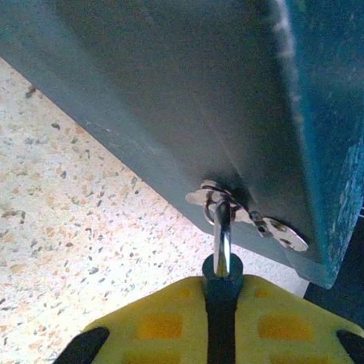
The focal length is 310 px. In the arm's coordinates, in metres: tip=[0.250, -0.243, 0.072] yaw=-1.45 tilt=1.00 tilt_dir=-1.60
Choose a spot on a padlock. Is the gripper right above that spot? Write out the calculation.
Padlock: at (223, 269)
Going straight down, the gripper lands at: (91, 219)
Error right in the image ≈ -0.005 m (measured parallel to the ground, though from here the point appears right of the landing spot)
Error up in the image ≈ 0.019 m (measured parallel to the ground, though from here the point appears below the landing spot)
Image right, in the arm's axes = (cos(yaw), sin(yaw)) = (cos(-1.45), sin(-1.45)) = (0.121, -0.993)
Image up, in the arm's axes = (-sin(yaw), cos(yaw)) = (0.993, 0.121)
Move = error right × image right + error up × image up = -0.005 × (0.121, -0.993) + 0.019 × (0.993, 0.121) = (0.018, 0.007) m
Goal = tip + move = (0.250, -0.243) + (0.018, 0.007) = (0.268, -0.236) m
Length of the move = √(0.018² + 0.007²) = 0.019 m
Lined up (within 0.02 m)? 0.019 < 0.02, so yes
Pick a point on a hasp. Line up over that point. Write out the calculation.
Hasp: at (269, 227)
Going straight down, the gripper lands at: (91, 219)
Error right in the image ≈ 0.014 m
Error up in the image ≈ 0.019 m (measured parallel to the ground, though from here the point appears below the landing spot)
Image right, in the arm's axes = (cos(yaw), sin(yaw)) = (cos(-1.45), sin(-1.45)) = (0.121, -0.993)
Image up, in the arm's axes = (-sin(yaw), cos(yaw)) = (0.993, 0.121)
Move = error right × image right + error up × image up = 0.014 × (0.121, -0.993) + 0.019 × (0.993, 0.121) = (0.021, -0.012) m
Goal = tip + move = (0.250, -0.243) + (0.021, -0.012) = (0.271, -0.255) m
Length of the move = √(0.021² + (-0.012)²) = 0.024 m
Lined up before moving (within 0.02 m)? 0.024 ≥ 0.02, so no
